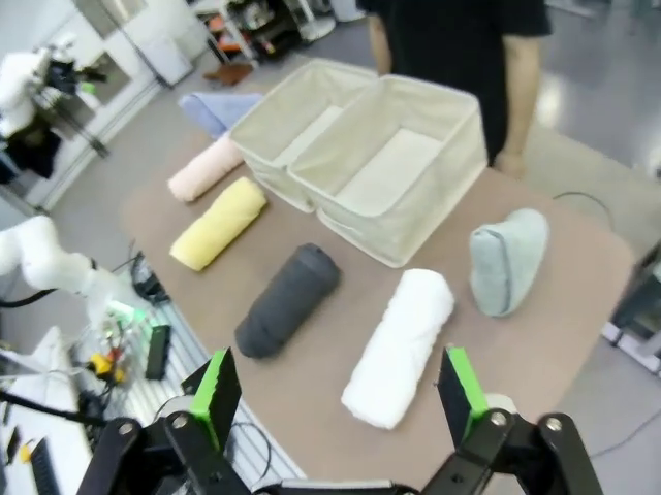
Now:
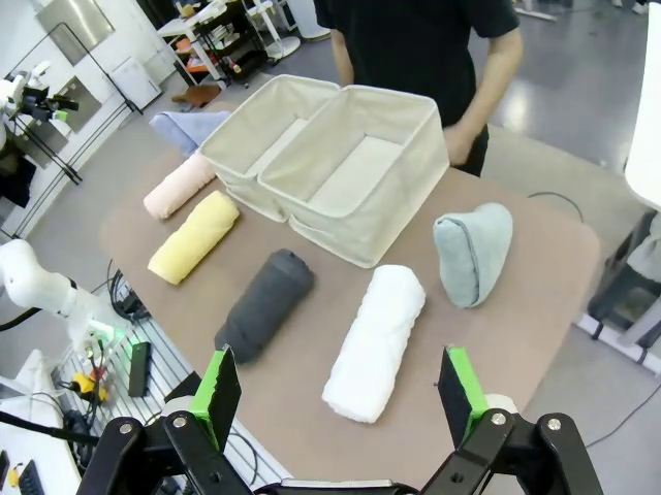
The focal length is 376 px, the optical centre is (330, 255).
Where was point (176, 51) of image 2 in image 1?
[209, 28]
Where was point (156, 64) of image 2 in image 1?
[188, 40]
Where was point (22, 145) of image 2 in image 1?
[49, 119]
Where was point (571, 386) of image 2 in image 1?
[588, 393]
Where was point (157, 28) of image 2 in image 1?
[190, 4]
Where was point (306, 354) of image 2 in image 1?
[327, 352]
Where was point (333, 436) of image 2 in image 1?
[349, 438]
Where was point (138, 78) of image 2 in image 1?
[170, 54]
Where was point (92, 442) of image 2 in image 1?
[106, 426]
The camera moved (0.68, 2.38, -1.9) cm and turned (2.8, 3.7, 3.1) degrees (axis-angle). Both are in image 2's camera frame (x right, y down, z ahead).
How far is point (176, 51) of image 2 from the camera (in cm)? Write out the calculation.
Match in image 1: (209, 28)
Lens distortion: too large to triangulate
Estimated depth: about 297.8 cm
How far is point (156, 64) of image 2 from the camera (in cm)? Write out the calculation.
Match in image 1: (188, 40)
Lens distortion: too large to triangulate
Estimated depth: about 363.1 cm
